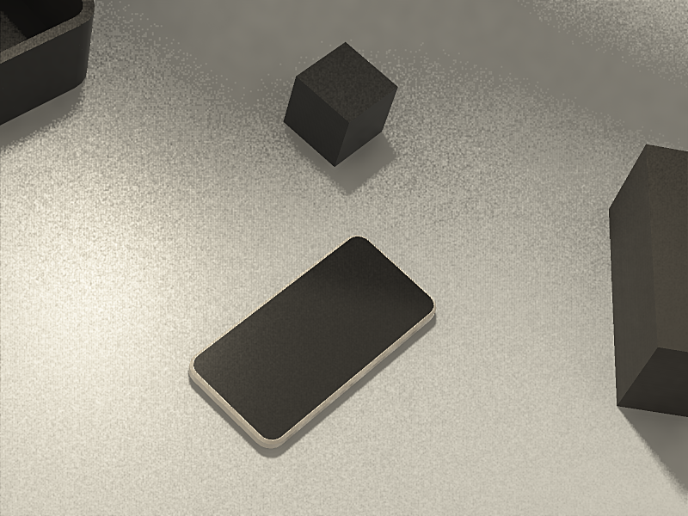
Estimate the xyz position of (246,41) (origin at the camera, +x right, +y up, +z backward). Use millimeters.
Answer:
(-63, 141, -1093)

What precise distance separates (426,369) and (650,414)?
0.451 ft

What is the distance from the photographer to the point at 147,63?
106.7 cm

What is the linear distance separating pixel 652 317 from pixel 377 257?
0.549 ft

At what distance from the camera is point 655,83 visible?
1147 millimetres

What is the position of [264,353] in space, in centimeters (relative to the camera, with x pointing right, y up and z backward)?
(-4.5, -5.5, -95.6)

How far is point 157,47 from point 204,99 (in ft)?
0.161

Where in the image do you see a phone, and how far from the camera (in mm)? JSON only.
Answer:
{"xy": [311, 340], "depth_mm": 967}

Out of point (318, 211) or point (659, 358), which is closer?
point (659, 358)

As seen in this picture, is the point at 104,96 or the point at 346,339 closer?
the point at 346,339

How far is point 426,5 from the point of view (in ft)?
3.753

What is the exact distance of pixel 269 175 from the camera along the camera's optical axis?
1037mm

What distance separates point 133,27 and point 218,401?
278 mm

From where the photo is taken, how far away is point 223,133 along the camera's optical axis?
1048mm

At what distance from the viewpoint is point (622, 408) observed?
995 mm

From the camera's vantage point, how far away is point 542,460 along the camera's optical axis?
96.4cm

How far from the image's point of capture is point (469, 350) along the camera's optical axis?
99.5cm

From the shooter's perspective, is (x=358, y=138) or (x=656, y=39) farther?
(x=656, y=39)
